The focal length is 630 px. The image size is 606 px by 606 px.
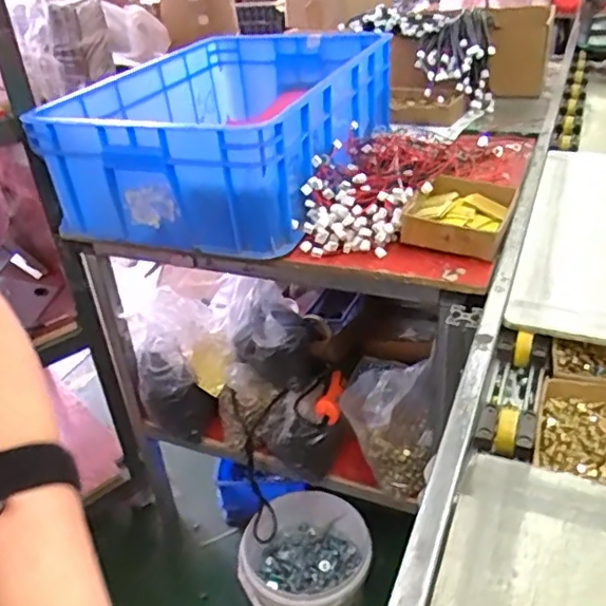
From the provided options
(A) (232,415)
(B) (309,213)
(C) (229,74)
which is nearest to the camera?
(B) (309,213)

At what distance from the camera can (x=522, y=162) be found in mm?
1101

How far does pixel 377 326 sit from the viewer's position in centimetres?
125.7

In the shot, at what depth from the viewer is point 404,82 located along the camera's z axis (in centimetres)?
132.6

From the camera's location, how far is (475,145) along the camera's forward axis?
3.851ft

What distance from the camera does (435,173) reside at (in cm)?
98.1

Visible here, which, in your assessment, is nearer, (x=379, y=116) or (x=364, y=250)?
(x=364, y=250)

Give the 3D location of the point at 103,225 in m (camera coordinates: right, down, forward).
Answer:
(-0.311, -0.121, 0.978)

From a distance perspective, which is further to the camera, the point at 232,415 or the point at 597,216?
the point at 232,415

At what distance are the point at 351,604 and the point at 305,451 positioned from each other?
28.9 centimetres

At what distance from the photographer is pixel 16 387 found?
0.285 metres

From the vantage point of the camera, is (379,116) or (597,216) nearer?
(597,216)

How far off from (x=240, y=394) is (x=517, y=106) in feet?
2.781

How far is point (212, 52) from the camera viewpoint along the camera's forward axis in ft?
4.369

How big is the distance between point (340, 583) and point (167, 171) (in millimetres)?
805

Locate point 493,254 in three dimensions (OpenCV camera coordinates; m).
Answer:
(0.252, -0.063, 0.827)

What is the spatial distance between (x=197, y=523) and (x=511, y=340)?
948 millimetres

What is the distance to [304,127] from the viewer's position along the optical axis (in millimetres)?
884

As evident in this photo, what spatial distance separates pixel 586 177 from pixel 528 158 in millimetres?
117

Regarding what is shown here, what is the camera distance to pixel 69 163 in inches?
36.35

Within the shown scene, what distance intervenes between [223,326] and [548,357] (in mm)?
629

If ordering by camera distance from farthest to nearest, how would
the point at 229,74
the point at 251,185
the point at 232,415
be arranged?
the point at 229,74 > the point at 232,415 > the point at 251,185

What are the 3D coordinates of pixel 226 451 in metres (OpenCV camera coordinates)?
(-0.149, 0.288, 1.217)
